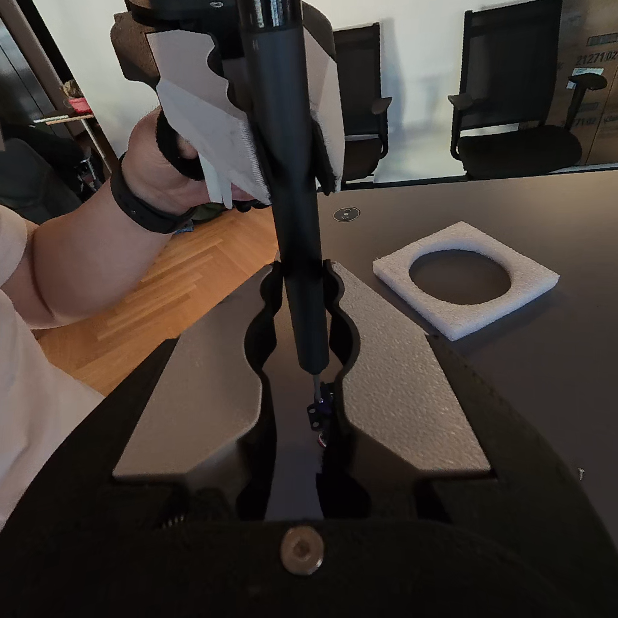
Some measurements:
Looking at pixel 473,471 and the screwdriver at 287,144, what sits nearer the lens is pixel 473,471.
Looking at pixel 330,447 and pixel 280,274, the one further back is pixel 330,447.
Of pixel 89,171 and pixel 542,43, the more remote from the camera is pixel 89,171.
